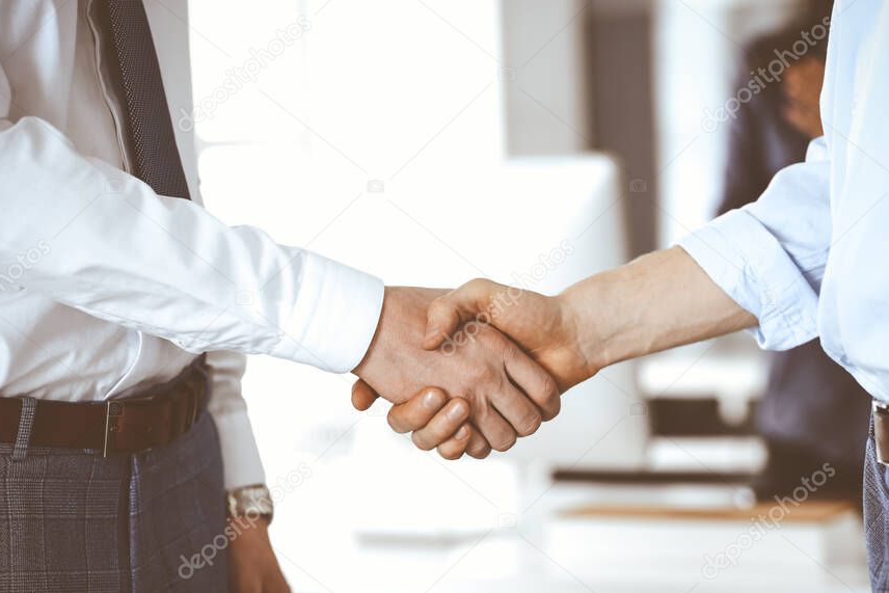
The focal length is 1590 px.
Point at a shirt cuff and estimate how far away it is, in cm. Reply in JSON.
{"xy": [757, 277], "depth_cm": 123.0}
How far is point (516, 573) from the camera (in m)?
1.647
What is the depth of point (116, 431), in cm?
113.6
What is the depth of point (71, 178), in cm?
108.4
